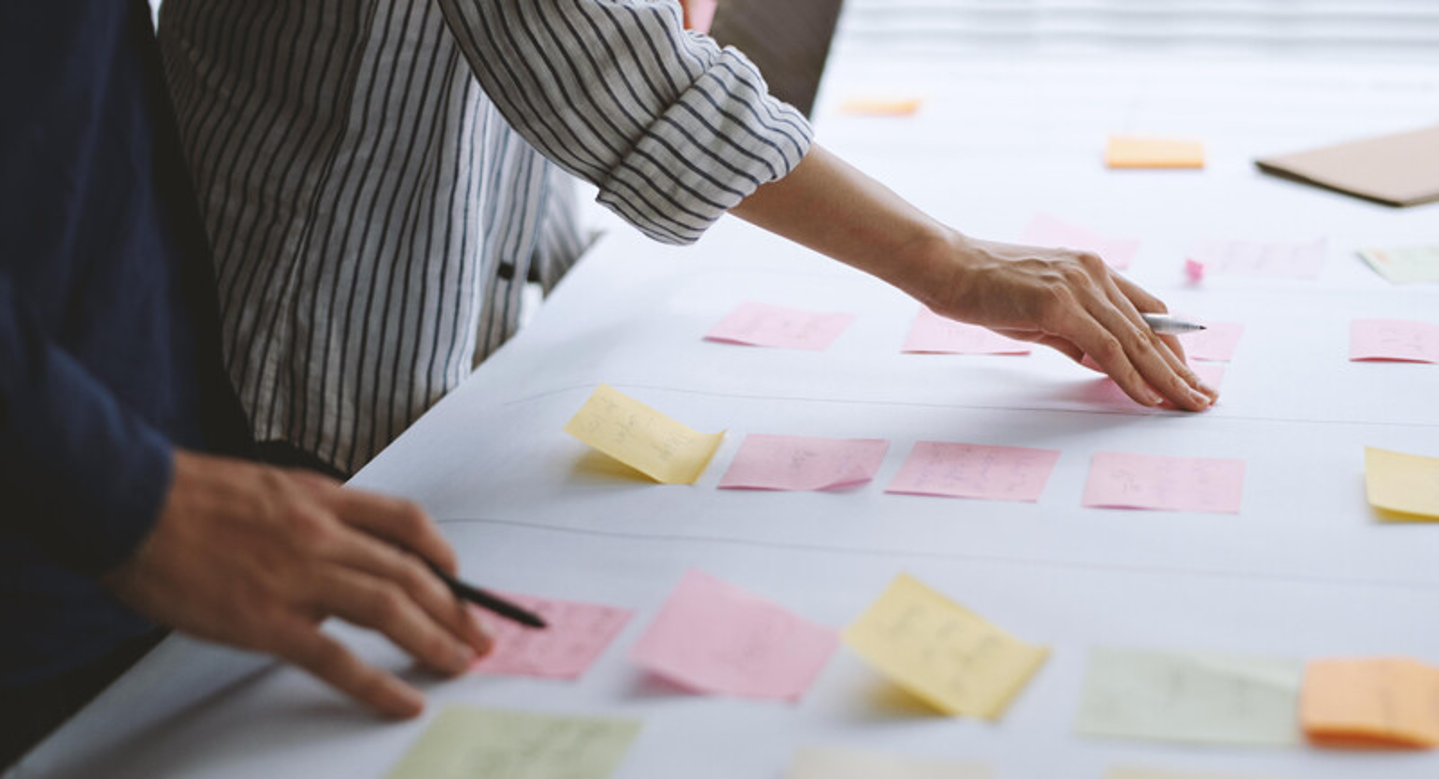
### What's the camera's distance to the blurred sticky note @ column 1191, row 697?
76.1cm or so.

### What's the camera's distance to the black pen @ column 488, row 599?
80.9cm or so.

### What's the camera's distance to the peach sticky note @ column 732, row 643?
81.0cm or so.

### What's the camera's distance to the yellow sticky note @ column 943, row 650?
79.3cm or so.

### What's the camera's distance to the orange sticky note @ column 1152, row 152?
141.7cm or so.

### What's the camera's distance to the spot at pixel column 743, row 585?
85.0cm or so.

### Tell me how far into the scene the spot at pixel column 270, row 164 sits, measured from the camera.
Looks like 107.4cm.

### What's the depth to the spot at pixel column 452, row 247?
Maybe 108.7cm.

